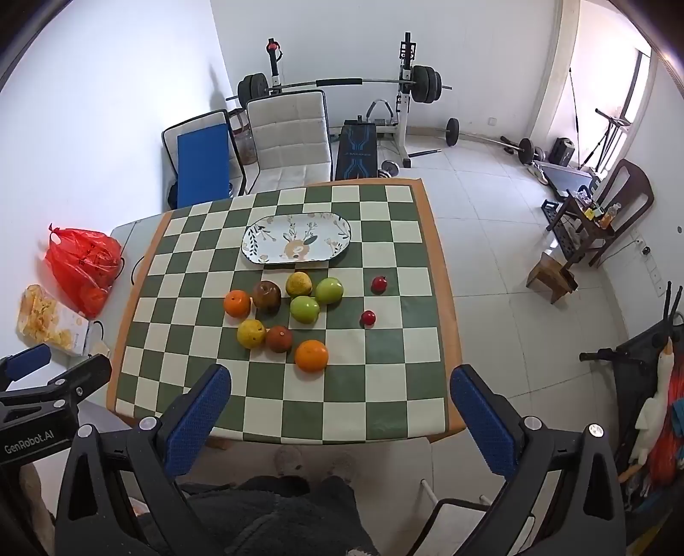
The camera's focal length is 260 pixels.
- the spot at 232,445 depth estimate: 101.4 cm.
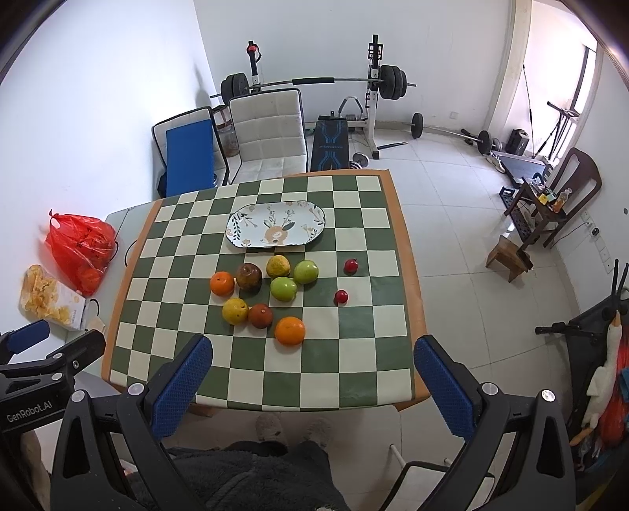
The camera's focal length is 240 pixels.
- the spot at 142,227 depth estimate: 72.9 cm.
